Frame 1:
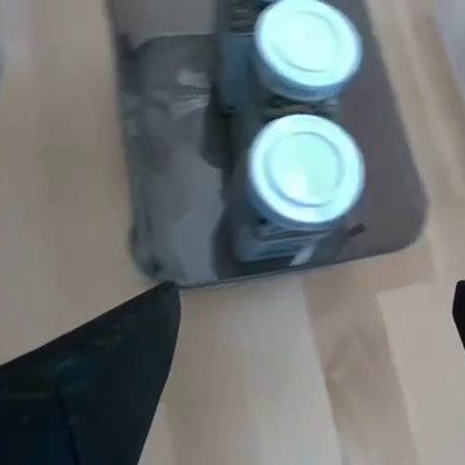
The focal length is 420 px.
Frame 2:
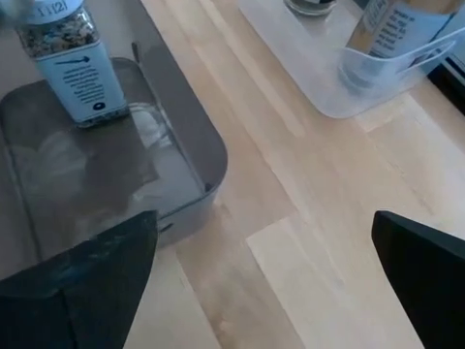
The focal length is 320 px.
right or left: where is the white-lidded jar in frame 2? left
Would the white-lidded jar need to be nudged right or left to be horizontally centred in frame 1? left
